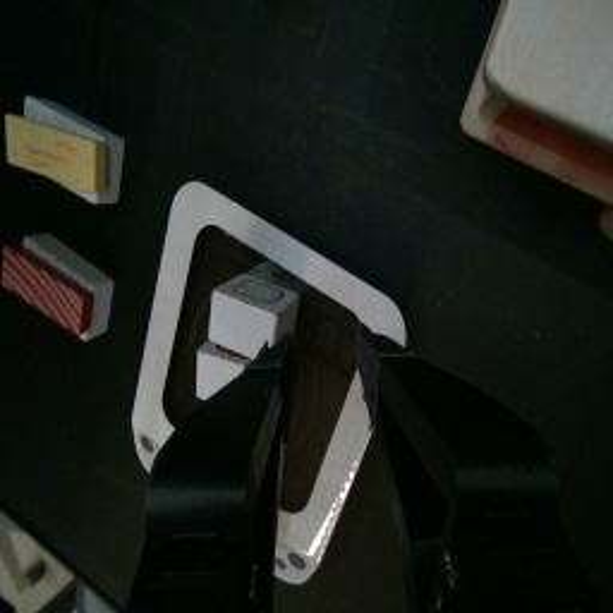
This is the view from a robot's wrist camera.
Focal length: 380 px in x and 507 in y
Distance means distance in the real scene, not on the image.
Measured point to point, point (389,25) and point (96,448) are 0.37 metres apart.
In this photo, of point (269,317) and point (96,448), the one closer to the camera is point (269,317).
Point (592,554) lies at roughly 0.20 metres from the camera.
